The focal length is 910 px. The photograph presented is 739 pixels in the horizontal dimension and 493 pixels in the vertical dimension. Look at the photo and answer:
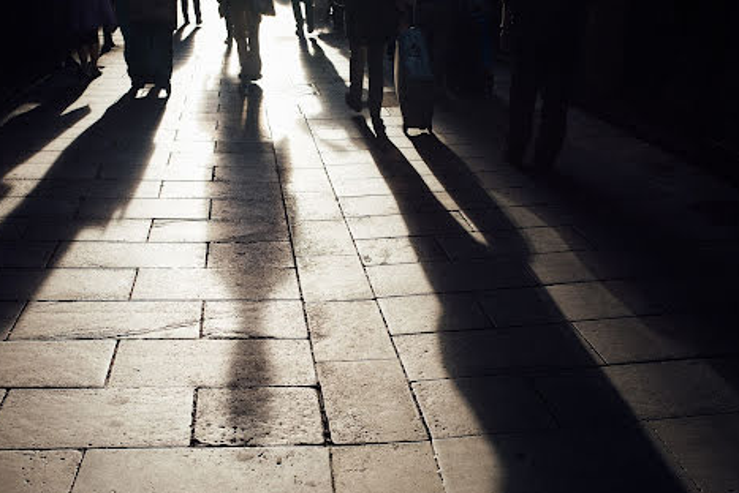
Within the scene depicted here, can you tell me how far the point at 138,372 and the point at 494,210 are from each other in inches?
114

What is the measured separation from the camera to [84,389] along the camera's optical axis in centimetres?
342

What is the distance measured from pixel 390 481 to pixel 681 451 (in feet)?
3.27

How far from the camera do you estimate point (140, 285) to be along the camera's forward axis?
451 cm

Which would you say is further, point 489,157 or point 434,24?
point 434,24

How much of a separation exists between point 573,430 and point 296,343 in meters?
1.27

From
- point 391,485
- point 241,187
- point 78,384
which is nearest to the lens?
point 391,485

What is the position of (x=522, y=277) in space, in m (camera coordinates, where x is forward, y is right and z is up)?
(4.63, 0.78, -0.16)

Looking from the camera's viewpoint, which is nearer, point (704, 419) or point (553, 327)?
point (704, 419)

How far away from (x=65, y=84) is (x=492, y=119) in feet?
16.9

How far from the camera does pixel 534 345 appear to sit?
152 inches

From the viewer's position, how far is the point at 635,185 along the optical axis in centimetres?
645

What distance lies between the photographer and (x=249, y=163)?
7.03 meters

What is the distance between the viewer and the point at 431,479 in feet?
9.40

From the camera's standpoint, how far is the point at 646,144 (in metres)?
7.74

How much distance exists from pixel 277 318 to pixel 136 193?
7.98 ft

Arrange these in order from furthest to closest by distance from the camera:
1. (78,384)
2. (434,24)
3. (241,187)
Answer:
(434,24), (241,187), (78,384)

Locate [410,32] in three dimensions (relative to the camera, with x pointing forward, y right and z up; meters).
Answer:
(7.88, 0.35, 1.85)

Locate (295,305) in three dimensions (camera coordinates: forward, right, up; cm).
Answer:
(428, -35, -28)

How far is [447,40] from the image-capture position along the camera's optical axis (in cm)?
888

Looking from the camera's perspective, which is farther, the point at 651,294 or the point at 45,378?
the point at 651,294

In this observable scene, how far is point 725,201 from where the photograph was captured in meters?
6.03

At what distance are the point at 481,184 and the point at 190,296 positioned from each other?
2737mm
